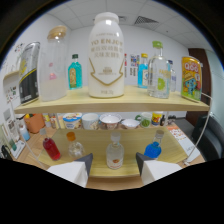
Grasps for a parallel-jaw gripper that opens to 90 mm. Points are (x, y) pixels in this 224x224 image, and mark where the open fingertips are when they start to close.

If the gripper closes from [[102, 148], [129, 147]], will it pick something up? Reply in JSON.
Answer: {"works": true}

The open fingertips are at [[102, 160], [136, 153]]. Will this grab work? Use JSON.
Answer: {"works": false, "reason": "misses"}

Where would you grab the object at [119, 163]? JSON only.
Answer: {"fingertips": [[100, 144], [129, 150]]}

